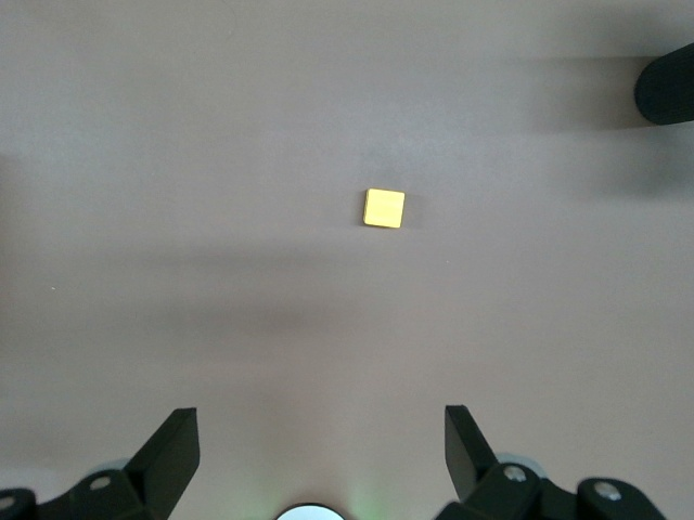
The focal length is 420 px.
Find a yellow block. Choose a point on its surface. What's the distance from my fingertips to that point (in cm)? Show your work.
Where the fingertips would meet: at (322, 414), depth ≈ 16.4 cm
Yellow block: at (384, 203), depth ≈ 58.1 cm
Forward = object depth - fingertip depth = 58.1 - 16.4 = 41.7 cm
Right of the fingertips ≈ 5.9 cm
Down from the fingertips ≈ -14.1 cm
Distance = √(forward² + right² + down²) = √(41.7² + 5.9² + (-14.1)²) = 44.4 cm
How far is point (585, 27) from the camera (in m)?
0.58
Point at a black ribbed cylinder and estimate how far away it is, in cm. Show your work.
Position in the image: (664, 92)
Edge pixels: (664, 56), (664, 124)
Size in the image = 124 - 56 = 68 px
True size ≈ 8.6 cm
Depth = focal length · true size / size in the image = 420 · 8.6 / 68 = 53.1 cm
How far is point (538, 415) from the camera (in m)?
0.69
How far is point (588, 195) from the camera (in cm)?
62.6
